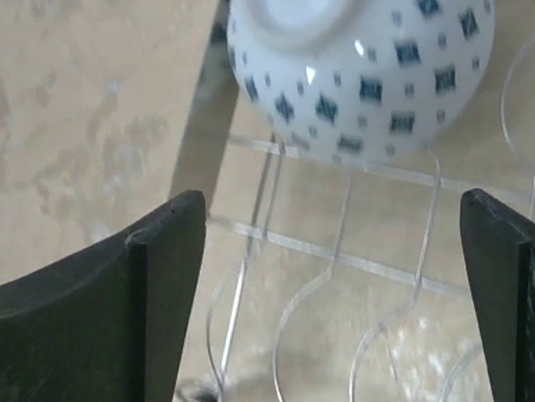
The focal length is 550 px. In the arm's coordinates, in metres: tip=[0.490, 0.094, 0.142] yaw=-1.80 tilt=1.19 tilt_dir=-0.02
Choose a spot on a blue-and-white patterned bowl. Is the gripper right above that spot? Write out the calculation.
Blue-and-white patterned bowl: at (362, 9)
Where the gripper would land: (454, 235)
Error right in the picture ≈ -0.001 m
Error up in the picture ≈ 0.070 m
Picture right, in the arm's axes = (cos(yaw), sin(yaw)) = (cos(-1.80), sin(-1.80)) = (-0.227, -0.974)
Picture up, in the arm's axes = (-sin(yaw), cos(yaw)) = (0.974, -0.227)
Move = error right × picture right + error up × picture up = -0.001 × (-0.227, -0.974) + 0.070 × (0.974, -0.227) = (0.068, -0.015) m
Target = tip + move = (0.490, 0.094) + (0.068, -0.015) = (0.558, 0.079) m
Length of the move = √(0.068² + (-0.015)²) = 0.070 m
Lined up (within 0.02 m)? 0.070 ≥ 0.02, so no
